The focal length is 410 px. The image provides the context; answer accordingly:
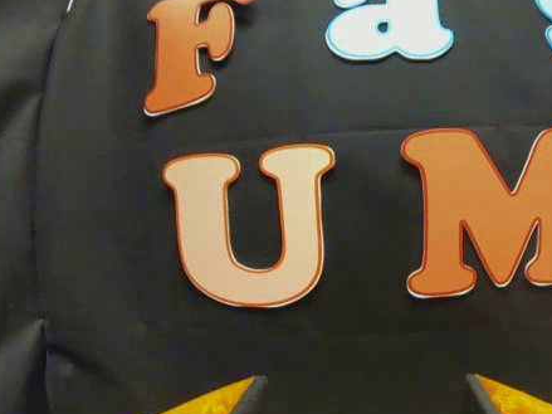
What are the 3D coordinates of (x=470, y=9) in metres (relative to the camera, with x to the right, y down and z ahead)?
(0.337, -0.421, 0.594)

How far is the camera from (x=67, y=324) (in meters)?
0.730

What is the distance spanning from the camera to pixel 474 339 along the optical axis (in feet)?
1.947

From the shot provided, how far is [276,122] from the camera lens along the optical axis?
672 millimetres

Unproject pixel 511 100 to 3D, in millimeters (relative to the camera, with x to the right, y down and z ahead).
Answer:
(393, -214, 580)

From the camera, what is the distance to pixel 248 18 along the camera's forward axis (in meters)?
0.692

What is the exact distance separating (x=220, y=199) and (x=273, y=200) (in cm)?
9.1

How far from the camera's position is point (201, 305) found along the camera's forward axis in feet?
2.244

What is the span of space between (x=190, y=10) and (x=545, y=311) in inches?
36.55

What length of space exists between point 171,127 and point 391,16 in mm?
454

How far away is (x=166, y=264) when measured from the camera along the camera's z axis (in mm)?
703

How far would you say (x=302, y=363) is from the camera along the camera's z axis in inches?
25.32

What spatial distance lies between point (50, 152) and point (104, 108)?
163mm

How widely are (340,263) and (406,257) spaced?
110mm

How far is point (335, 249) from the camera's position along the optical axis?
643 mm

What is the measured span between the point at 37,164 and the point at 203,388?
61.4 centimetres

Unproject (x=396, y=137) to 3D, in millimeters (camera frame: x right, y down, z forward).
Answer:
(195, -130, 628)

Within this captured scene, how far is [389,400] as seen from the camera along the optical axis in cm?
61.6
